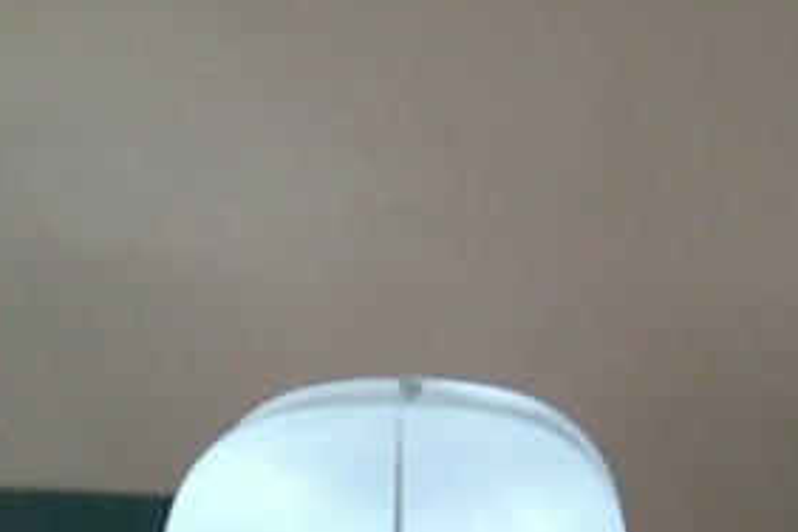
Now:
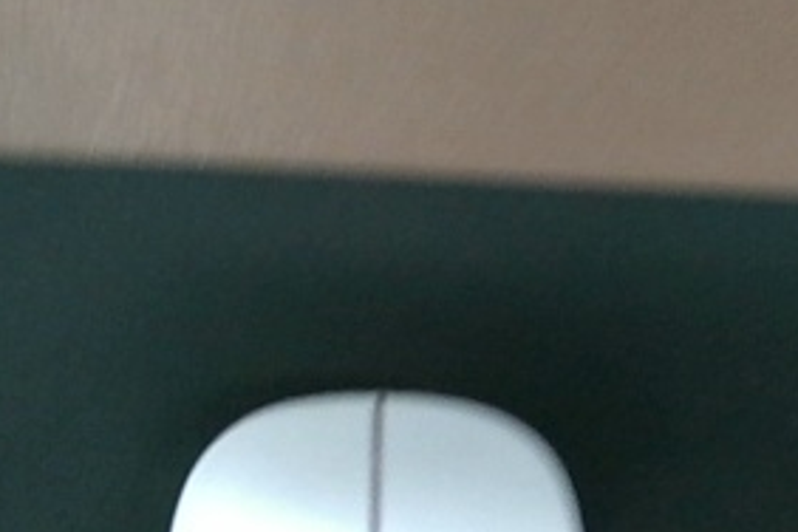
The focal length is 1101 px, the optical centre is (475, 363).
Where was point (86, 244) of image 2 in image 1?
[9, 530]
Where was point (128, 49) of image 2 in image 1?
[25, 438]
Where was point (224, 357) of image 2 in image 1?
out of view
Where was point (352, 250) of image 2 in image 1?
[131, 531]
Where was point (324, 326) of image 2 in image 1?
out of view
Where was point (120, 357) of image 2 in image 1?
out of view
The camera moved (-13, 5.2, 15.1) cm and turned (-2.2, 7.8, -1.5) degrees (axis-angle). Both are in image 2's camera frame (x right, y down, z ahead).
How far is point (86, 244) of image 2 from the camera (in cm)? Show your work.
Match in image 1: (9, 530)
Lens distortion: small
With the camera's turn undone = (9, 530) rotated by (2.2, -7.8, 1.5) degrees = (-181, 482)
Shift in x = -181 − 86 = -267 px
Pixels from centre = -181 − 475 = -656 px
Depth = (focal length × move right − pixels from centre × move ahead) / shift = (1101 × (-13) − (-656) × 15.1) / (-267) = (-14313 − (-9905.6)) / (-267) = -4407.4 / (-267) = 16.5 cm
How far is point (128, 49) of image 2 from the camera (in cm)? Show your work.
Match in image 1: (25, 438)
Lens distortion: small
With the camera's turn undone = (25, 438) rotated by (2.2, -7.8, 1.5) degrees = (-162, 385)
Shift in y = 385 − 49 = 336 px
Pixels from centre = 385 − 363 = 22 px
Depth = (focal length × move down − pixels from centre × move ahead) / shift = (1101 × 5.2 − 22 × 15.1) / 336 = (5725.2 − 332.2) / 336 = 5393 / 336 = 16.1 cm
